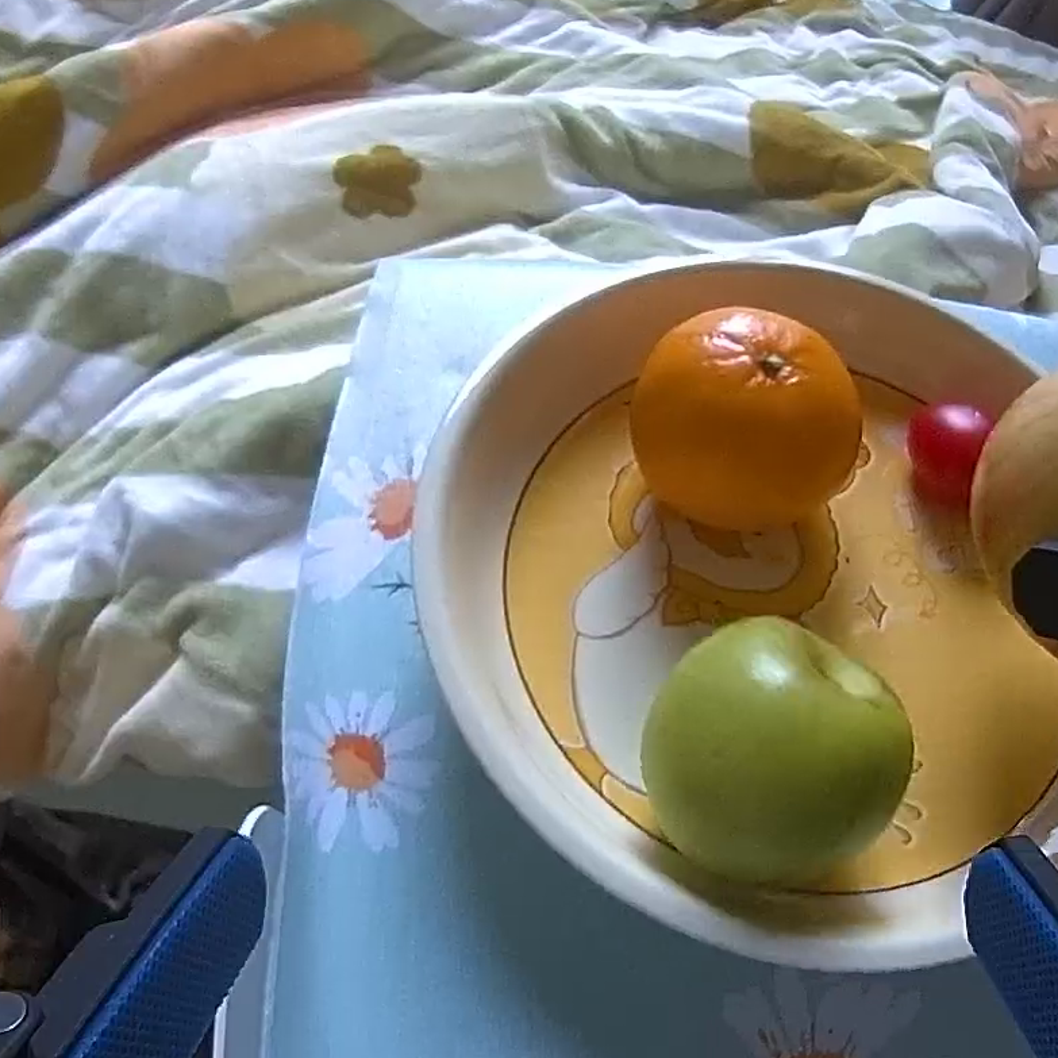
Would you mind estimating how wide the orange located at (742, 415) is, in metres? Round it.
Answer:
That'd be about 0.06 metres.
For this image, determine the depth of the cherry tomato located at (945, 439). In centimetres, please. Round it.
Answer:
It's 22 centimetres away.
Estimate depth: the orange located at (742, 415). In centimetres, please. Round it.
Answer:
The orange located at (742, 415) sits about 19 centimetres away.
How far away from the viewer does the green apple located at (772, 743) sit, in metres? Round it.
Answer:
Estimated at 0.15 metres.
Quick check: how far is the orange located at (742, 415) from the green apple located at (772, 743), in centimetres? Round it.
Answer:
Approximately 8 centimetres.
